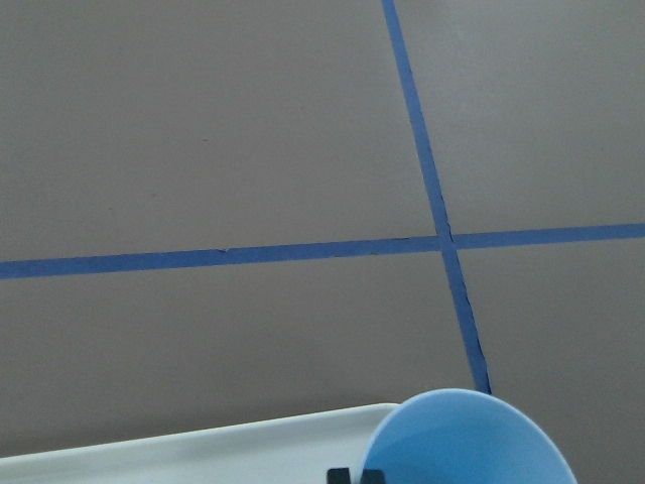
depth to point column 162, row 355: 9.4 in
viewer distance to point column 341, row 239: 10.9 in
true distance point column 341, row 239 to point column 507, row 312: 4.1 in
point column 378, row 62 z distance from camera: 13.4 in
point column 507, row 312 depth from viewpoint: 10.7 in
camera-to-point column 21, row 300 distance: 9.5 in
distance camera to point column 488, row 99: 13.3 in
